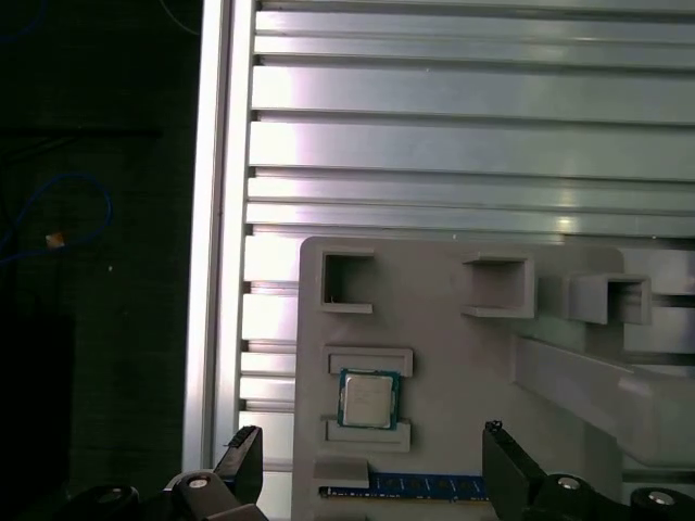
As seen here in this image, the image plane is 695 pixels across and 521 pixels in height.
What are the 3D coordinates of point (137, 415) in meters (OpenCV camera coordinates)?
(-0.566, 0.401, 1.145)

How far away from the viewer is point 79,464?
1.138 m

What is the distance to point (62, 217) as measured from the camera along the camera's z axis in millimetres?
1175

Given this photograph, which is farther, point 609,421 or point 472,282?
point 472,282

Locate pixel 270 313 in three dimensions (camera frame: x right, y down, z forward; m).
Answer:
(-0.053, 0.032, 0.295)

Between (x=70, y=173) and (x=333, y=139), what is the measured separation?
3.871 ft

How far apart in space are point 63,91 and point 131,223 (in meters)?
0.423

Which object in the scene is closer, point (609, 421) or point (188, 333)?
point (609, 421)

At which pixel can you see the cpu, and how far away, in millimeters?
[368, 399], 271 millimeters

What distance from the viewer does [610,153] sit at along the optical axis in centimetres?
29.7

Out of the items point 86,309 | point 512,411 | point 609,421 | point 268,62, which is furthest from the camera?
point 86,309

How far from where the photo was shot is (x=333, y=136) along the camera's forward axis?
0.299 m

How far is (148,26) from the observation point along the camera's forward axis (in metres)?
1.196

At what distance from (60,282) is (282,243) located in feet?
3.754

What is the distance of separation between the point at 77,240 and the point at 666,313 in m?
1.309

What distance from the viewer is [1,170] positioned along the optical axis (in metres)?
1.159

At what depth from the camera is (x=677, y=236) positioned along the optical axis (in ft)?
0.968

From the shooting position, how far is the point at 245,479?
11.6cm
